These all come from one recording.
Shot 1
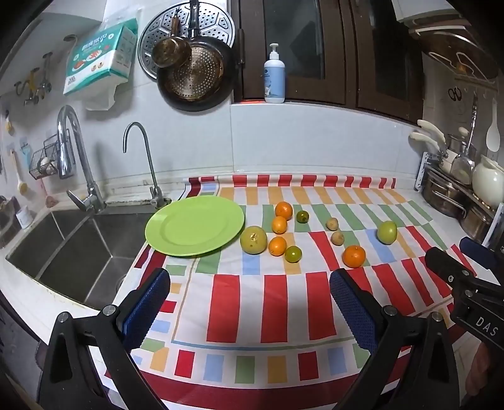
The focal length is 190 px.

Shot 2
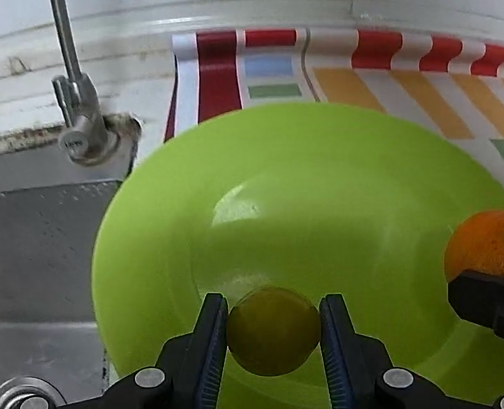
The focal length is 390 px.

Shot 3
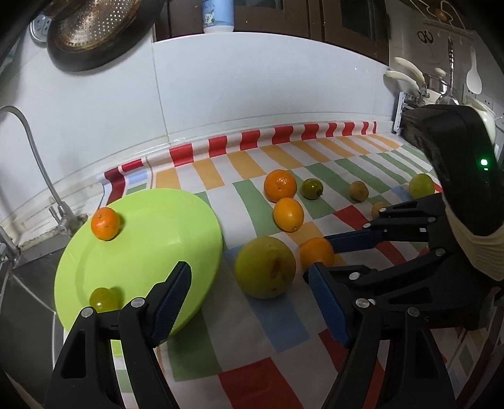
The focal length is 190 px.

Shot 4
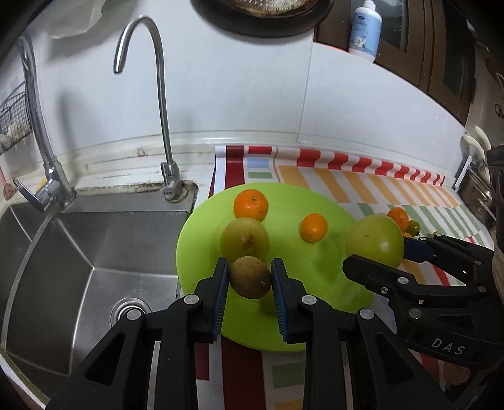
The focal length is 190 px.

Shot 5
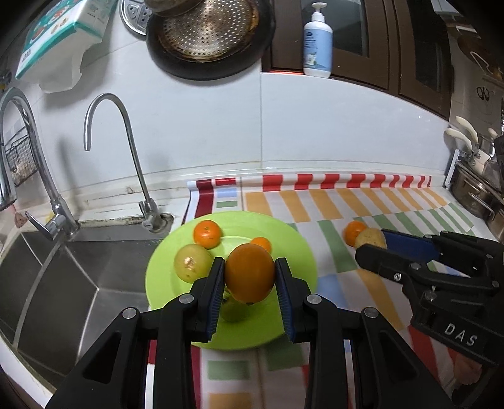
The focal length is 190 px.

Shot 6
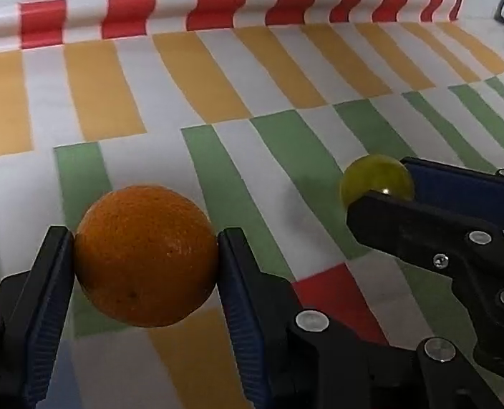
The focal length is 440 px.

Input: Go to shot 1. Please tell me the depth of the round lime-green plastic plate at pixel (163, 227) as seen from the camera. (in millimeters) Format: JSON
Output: {"answer_mm": 408}
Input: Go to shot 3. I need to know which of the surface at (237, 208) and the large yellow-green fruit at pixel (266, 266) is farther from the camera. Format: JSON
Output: {"answer": "surface at (237, 208)"}
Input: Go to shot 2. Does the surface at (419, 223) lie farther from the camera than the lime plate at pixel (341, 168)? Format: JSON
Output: {"answer": false}
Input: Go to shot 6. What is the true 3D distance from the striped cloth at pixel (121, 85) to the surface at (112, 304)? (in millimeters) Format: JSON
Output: {"answer_mm": 205}
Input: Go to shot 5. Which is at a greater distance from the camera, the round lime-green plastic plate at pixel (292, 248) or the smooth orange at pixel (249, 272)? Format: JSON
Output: {"answer": "round lime-green plastic plate"}
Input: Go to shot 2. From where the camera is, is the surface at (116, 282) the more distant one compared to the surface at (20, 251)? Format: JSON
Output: {"answer": false}
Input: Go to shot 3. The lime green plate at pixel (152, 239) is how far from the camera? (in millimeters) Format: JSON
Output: {"answer_mm": 201}
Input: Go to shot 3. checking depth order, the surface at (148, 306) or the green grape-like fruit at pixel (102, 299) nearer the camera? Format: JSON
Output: {"answer": "surface at (148, 306)"}
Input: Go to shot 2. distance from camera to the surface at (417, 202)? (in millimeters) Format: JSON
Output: {"answer_mm": 208}
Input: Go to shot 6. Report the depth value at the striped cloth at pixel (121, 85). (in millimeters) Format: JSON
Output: {"answer_mm": 278}
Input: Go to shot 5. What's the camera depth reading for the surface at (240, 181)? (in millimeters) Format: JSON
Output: {"answer_mm": 390}
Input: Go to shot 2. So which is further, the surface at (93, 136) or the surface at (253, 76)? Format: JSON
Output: {"answer": "surface at (253, 76)"}
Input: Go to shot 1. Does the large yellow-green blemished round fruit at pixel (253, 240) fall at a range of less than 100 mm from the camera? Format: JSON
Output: {"answer": false}
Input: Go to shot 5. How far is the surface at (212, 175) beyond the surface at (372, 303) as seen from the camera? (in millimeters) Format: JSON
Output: {"answer_mm": 202}
